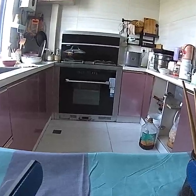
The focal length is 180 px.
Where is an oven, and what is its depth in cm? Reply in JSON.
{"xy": [90, 93], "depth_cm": 239.9}
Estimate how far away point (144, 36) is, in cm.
271.6
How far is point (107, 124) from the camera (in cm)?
243.4
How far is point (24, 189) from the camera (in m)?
0.083
